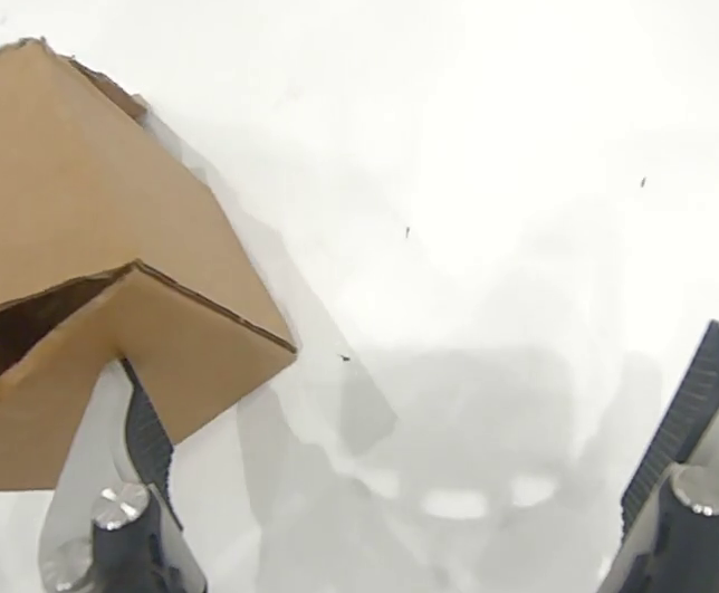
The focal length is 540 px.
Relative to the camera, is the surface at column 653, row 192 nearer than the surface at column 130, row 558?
no
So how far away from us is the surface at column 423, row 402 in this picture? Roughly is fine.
about 163 mm
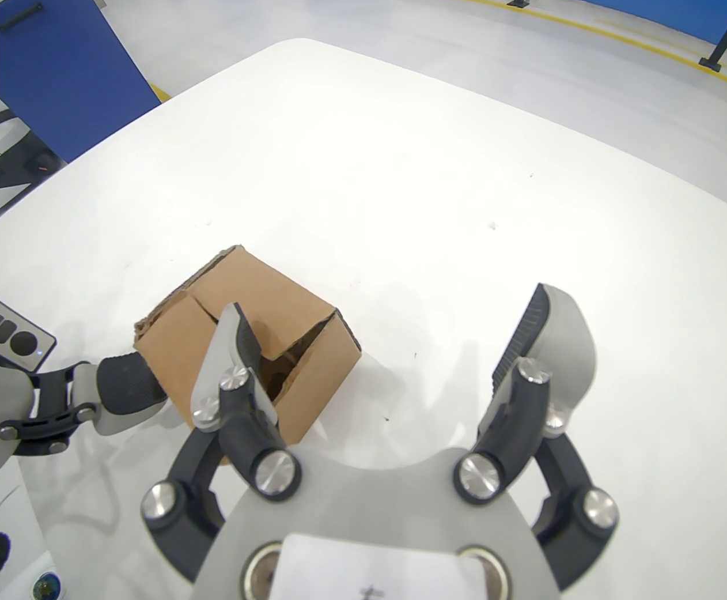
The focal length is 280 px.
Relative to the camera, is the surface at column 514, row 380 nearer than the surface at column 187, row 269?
yes
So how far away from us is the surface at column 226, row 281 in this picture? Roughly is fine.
about 147 mm
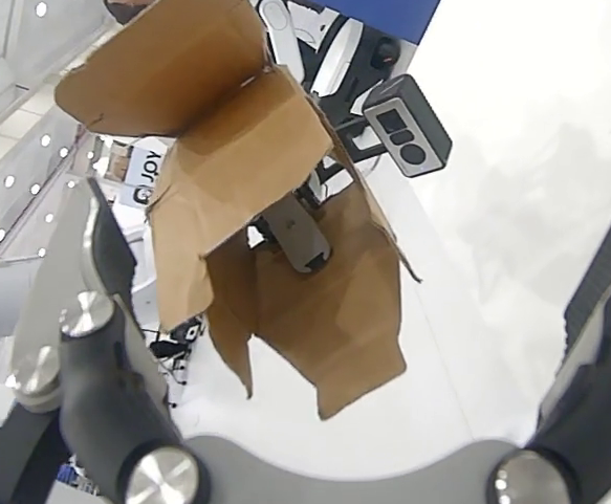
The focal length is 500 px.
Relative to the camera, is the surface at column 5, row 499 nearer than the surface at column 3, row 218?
yes
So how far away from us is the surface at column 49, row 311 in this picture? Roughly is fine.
about 97 mm
